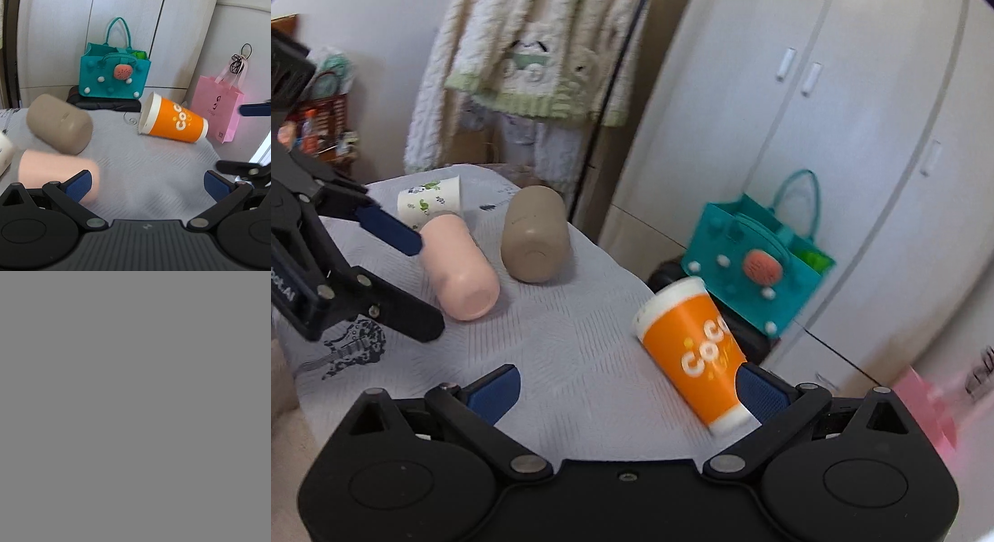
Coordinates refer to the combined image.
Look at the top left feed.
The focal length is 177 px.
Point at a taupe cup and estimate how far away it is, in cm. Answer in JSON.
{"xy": [59, 124], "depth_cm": 23.4}
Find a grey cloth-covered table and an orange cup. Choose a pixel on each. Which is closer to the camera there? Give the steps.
Grey cloth-covered table: at (144, 169), depth ≈ 29.4 cm
Orange cup: at (174, 122), depth ≈ 33.7 cm
Depths: 29.4 < 33.7
Closer to the camera: grey cloth-covered table
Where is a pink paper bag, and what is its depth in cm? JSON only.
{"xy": [217, 110], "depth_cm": 82.3}
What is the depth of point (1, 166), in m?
0.18
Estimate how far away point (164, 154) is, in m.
0.34
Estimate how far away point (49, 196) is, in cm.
7.5
